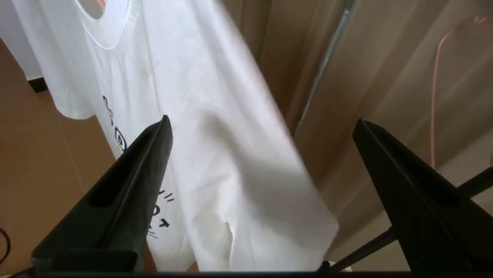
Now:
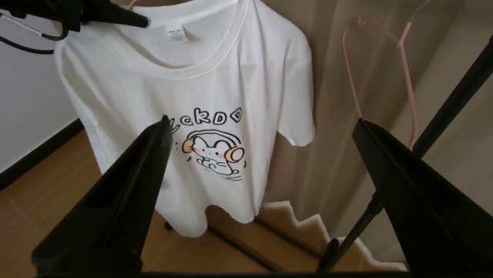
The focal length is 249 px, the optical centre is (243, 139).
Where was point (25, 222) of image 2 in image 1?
[56, 125]
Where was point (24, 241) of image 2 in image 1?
[49, 141]
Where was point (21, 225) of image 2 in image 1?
[52, 127]
